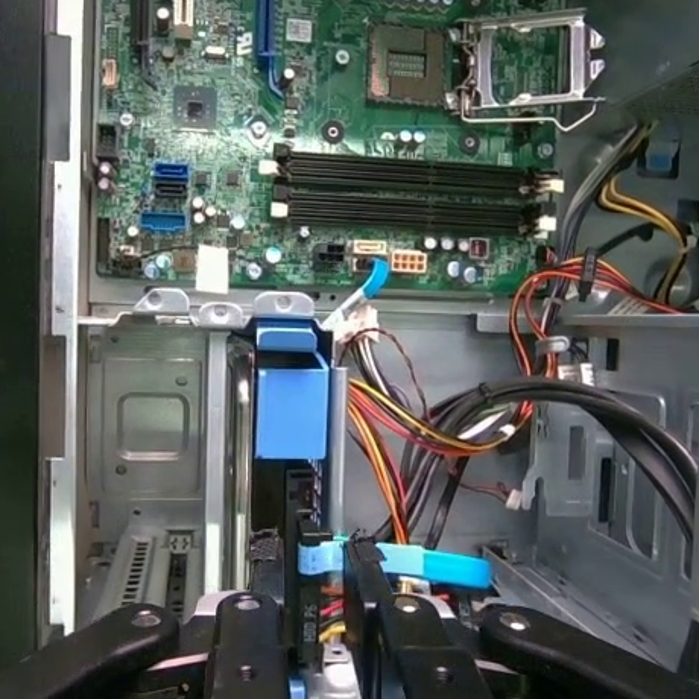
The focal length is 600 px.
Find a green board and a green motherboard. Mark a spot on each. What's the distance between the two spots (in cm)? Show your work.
Green board: at (316, 26), depth ≈ 31.4 cm
Green motherboard: at (313, 75), depth ≈ 31.4 cm
Difference in the image plane ≈ 2.6 cm
Depth difference = 31.4 − 31.4 = 0.0 cm
Straight-line distance = √(difference in the image plane² + depth difference²) = √(2.6² + 0.0²) = 2.6 cm
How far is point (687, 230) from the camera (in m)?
0.343
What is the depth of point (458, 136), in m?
0.324
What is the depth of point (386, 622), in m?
0.104
